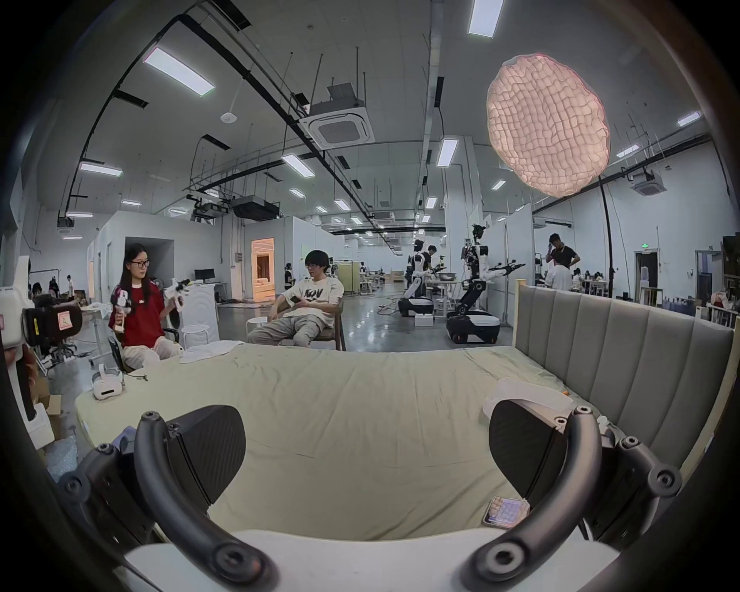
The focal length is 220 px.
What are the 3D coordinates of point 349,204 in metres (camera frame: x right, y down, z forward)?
(-0.761, -3.395, 7.606)

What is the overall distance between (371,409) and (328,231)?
7.797 metres

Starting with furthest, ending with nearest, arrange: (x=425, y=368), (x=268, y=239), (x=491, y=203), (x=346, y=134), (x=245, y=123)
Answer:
1. (x=268, y=239)
2. (x=491, y=203)
3. (x=245, y=123)
4. (x=346, y=134)
5. (x=425, y=368)

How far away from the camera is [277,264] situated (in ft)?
23.364

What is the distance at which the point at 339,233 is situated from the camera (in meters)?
7.661

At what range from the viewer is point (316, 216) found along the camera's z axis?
769.5 cm

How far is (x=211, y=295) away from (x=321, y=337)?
6.583ft

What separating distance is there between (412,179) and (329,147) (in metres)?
4.283

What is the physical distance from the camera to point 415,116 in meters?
4.339

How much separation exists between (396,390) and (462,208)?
6100 mm

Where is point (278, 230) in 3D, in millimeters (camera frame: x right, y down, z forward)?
(-3219, -2332, 7063)

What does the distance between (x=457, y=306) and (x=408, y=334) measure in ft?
2.760

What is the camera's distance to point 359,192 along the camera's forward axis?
7538 millimetres

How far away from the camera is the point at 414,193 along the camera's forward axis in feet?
23.426

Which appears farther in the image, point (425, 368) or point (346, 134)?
point (346, 134)

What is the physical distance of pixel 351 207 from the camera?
7.668 meters

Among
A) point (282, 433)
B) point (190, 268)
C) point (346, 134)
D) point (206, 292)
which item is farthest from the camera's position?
point (190, 268)

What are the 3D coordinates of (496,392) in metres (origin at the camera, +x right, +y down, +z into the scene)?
(0.386, 0.293, 0.561)

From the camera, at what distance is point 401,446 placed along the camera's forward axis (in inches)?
18.61

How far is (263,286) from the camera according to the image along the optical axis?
729.3 cm

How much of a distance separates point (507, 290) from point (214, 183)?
764.8 centimetres

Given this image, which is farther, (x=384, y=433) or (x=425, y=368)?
(x=425, y=368)

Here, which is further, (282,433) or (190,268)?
(190,268)
